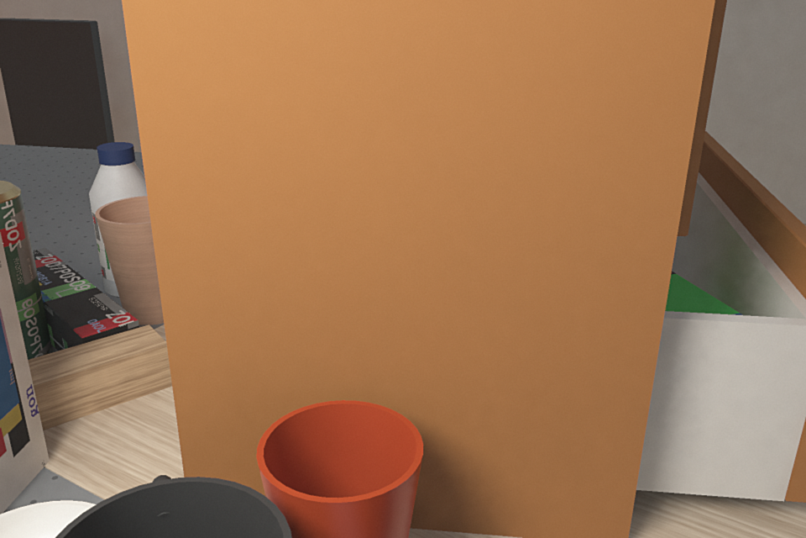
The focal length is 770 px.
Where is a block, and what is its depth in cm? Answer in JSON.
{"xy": [99, 375], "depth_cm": 52.0}
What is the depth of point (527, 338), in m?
0.373
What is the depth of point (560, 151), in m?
0.335
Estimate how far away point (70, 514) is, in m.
0.408
